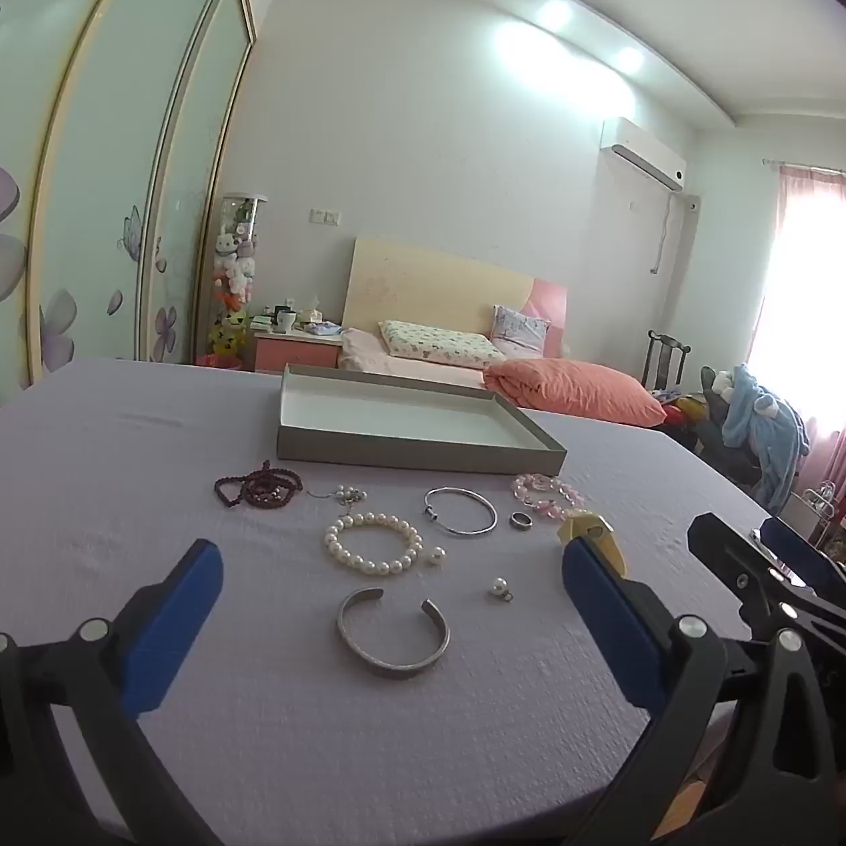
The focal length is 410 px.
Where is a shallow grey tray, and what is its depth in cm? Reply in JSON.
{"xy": [417, 456], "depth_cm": 41.0}
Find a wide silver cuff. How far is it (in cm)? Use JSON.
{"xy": [394, 633], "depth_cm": 22.5}
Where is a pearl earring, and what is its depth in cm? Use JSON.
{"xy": [501, 588], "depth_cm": 26.8}
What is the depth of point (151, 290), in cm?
134.2
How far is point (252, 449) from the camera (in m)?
0.388
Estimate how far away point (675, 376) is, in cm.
260.4
